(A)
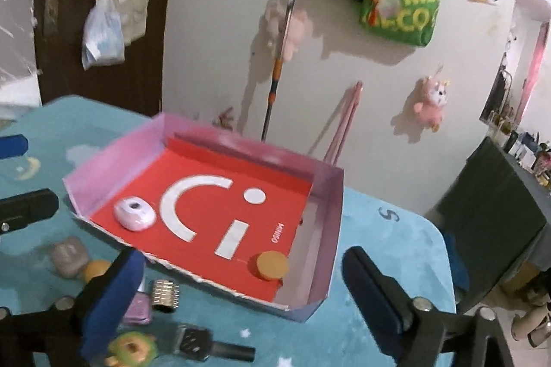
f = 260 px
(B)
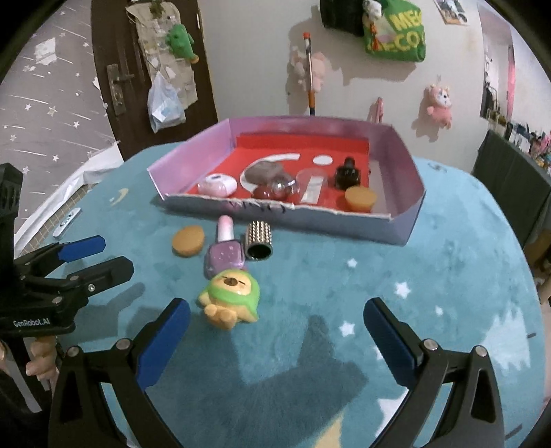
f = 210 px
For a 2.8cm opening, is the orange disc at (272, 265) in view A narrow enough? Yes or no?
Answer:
no
